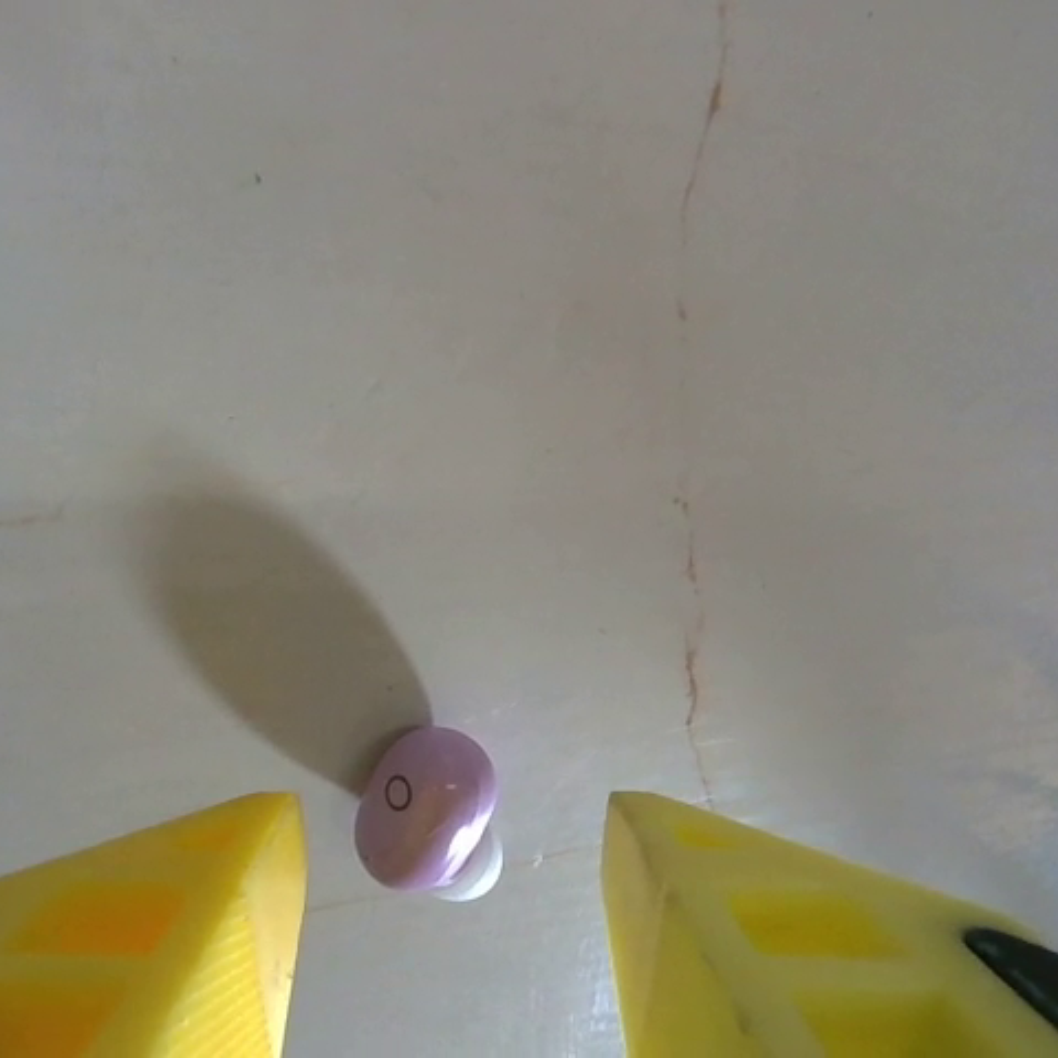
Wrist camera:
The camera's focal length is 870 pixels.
The span of the light purple earbud from edge to edge is 0.7 in.
The light purple earbud has a depth from the camera of 4.2 in.
